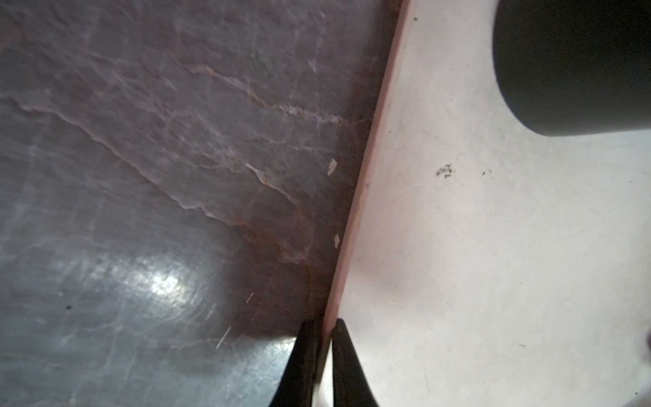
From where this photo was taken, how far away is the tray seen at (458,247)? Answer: approx. 10.9 cm
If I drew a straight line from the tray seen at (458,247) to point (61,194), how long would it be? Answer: approx. 15.3 cm
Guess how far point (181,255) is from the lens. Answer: approx. 8.3 cm
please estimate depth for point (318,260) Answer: approx. 9.6 cm
